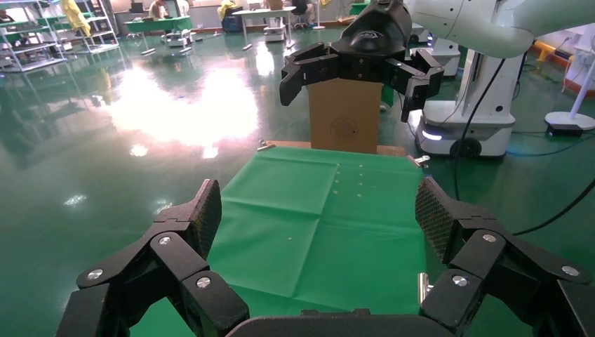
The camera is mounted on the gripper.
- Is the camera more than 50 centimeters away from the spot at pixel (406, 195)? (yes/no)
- Yes.
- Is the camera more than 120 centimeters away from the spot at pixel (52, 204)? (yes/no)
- Yes.
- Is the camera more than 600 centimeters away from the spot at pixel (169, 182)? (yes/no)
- No.
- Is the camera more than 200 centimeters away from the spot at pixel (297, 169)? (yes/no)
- No.
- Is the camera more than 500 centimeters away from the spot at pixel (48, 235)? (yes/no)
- No.
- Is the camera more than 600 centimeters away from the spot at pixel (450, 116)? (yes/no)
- No.
